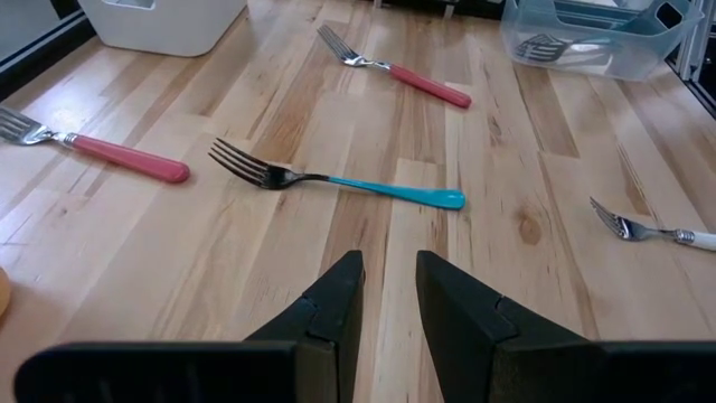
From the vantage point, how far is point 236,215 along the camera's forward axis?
0.265m

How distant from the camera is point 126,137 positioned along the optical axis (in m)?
0.309

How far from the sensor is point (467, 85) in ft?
1.357

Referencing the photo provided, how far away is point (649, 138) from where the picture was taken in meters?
0.379

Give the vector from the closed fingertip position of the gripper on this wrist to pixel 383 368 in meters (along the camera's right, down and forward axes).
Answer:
(0.003, 0.073, 0.095)

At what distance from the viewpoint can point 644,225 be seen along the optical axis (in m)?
0.296

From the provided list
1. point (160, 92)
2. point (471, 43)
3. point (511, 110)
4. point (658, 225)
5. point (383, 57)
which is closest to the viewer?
point (658, 225)

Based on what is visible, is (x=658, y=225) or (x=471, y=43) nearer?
(x=658, y=225)

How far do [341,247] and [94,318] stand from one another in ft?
0.501

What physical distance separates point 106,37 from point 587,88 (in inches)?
21.54

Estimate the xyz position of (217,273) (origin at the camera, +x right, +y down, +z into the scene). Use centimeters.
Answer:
(-9.2, 4.4, 23.3)

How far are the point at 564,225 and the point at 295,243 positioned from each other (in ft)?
0.691

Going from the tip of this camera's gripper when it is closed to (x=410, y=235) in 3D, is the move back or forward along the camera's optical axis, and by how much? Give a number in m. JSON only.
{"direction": "forward", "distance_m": 0.157}

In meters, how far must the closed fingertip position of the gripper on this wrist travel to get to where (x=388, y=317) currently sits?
0.126

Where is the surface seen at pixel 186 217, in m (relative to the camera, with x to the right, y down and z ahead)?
(-0.125, 0.009, 0.259)

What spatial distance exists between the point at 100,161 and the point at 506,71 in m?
0.438

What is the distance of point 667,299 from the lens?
0.250m

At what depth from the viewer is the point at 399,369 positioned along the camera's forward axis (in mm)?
204

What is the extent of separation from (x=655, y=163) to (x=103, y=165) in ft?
1.631

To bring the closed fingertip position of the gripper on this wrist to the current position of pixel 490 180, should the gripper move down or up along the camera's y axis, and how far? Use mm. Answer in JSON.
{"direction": "up", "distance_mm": 40}

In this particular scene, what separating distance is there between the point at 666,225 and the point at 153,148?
433 mm

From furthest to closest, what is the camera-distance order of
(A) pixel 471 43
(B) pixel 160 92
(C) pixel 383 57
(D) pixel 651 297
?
(A) pixel 471 43, (C) pixel 383 57, (B) pixel 160 92, (D) pixel 651 297

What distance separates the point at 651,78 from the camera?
467 mm

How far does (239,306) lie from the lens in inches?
8.67

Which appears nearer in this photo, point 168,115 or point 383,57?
point 168,115

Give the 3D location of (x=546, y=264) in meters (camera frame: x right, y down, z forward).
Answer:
(0.135, 0.043, 0.261)

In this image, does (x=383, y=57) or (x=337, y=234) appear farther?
(x=383, y=57)
